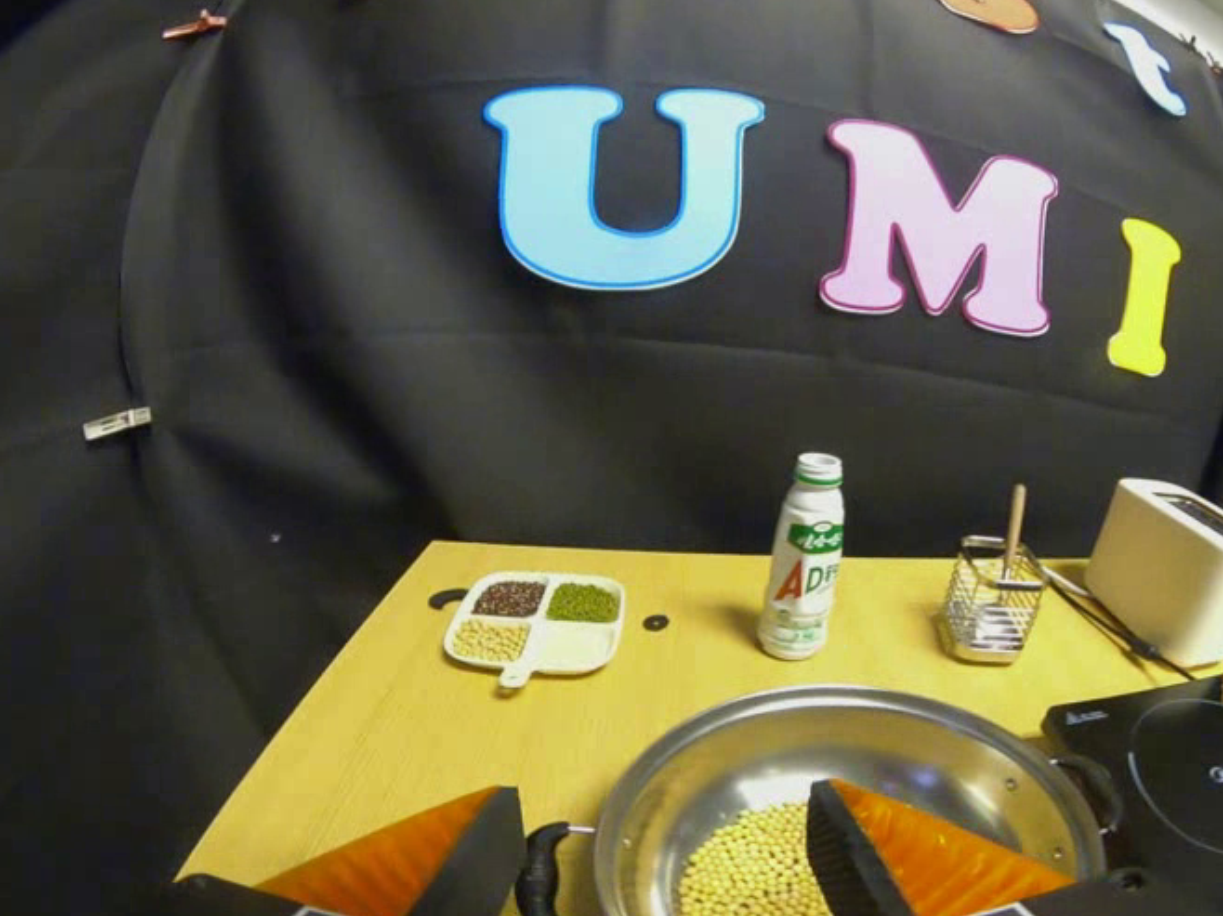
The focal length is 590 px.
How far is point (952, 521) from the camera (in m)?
0.81
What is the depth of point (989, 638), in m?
0.50
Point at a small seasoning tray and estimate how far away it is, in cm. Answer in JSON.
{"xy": [562, 643], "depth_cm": 51.4}
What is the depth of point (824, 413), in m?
0.75
